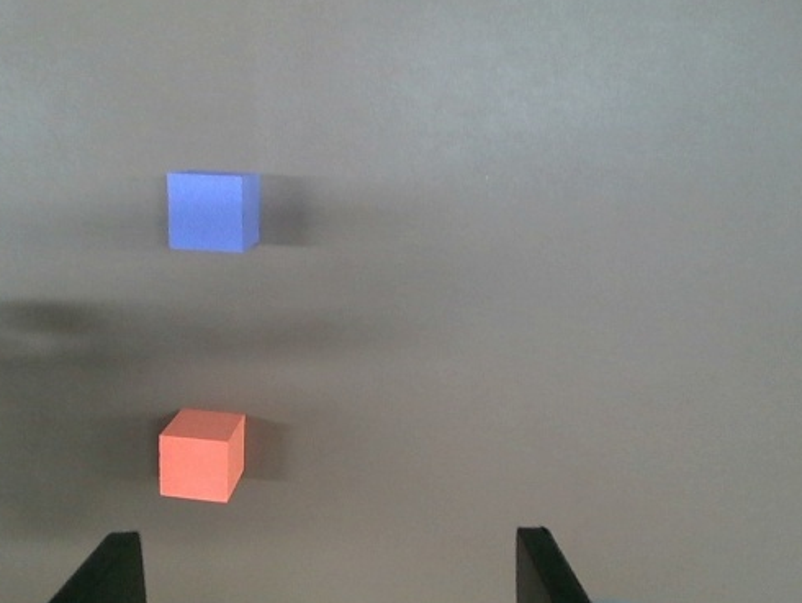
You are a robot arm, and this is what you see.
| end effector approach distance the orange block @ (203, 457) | 37.9 centimetres |
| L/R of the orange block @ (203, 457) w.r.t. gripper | left |
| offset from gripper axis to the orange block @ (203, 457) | 13.3 centimetres left, 11.5 centimetres down |
